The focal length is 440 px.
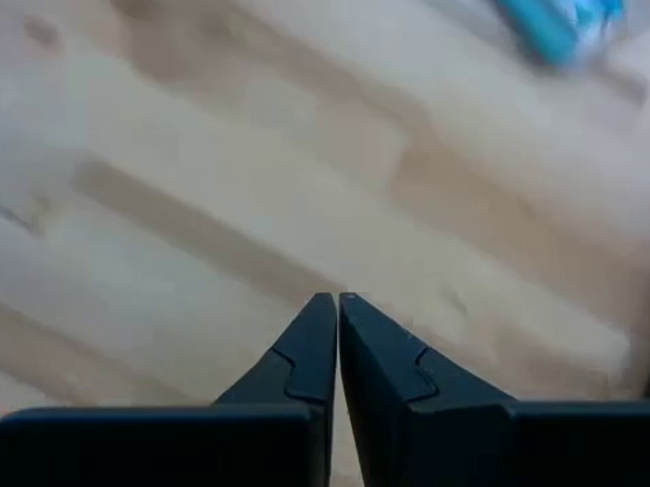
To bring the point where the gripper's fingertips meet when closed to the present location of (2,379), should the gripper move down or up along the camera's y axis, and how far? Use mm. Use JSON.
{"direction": "down", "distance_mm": 39}

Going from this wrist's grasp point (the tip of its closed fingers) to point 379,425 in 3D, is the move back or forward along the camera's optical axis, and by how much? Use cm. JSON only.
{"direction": "back", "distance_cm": 3.7}

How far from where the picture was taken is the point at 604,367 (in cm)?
21.0

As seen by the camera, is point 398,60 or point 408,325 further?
point 398,60

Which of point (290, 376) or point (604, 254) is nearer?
point (290, 376)

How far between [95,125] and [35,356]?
0.106 m

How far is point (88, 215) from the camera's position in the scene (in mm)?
191

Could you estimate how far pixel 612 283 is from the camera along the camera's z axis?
21.8 centimetres

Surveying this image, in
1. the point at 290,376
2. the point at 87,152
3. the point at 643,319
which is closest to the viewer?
the point at 290,376

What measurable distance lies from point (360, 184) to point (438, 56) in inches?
3.23

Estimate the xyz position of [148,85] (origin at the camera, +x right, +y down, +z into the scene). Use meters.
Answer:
(-0.085, -0.076, 0.206)

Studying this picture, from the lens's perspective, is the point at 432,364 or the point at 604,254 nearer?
the point at 432,364

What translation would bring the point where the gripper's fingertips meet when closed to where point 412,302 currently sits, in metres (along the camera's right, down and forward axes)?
(0.035, 0.009, 0.094)

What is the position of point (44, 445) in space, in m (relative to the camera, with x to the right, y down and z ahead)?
(-0.022, 0.016, 0.033)

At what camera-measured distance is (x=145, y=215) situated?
195 millimetres

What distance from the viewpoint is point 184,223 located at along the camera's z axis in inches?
7.74

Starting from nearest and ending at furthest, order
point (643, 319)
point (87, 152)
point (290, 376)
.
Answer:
point (290, 376) < point (87, 152) < point (643, 319)

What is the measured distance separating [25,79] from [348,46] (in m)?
0.157

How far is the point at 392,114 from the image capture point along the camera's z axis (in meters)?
0.220

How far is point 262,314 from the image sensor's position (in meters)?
0.194

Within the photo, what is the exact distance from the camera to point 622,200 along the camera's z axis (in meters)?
0.227

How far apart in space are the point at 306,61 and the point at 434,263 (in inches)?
4.60

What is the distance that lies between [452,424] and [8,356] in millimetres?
197

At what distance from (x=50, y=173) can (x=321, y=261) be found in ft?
0.424

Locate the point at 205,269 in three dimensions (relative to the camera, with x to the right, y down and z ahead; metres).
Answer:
(-0.054, 0.012, 0.194)

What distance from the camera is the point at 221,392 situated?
0.610ft

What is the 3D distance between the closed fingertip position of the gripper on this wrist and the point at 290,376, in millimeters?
46
